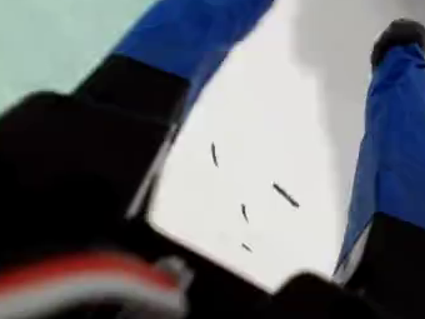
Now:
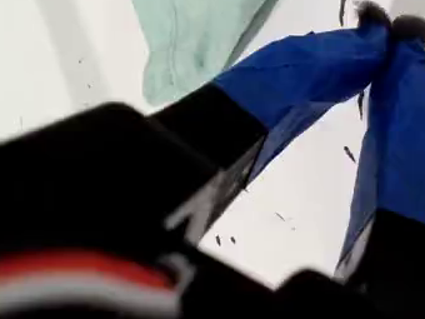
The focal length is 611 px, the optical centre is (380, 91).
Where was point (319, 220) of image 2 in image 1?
[261, 273]
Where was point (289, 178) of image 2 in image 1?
[230, 253]
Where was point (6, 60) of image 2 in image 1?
out of view
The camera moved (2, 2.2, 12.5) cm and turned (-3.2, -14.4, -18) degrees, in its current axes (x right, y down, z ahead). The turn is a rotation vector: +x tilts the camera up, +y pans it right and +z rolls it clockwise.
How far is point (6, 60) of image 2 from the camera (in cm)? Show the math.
In image 1: out of view, so can't triangulate
Depth: about 43.5 cm
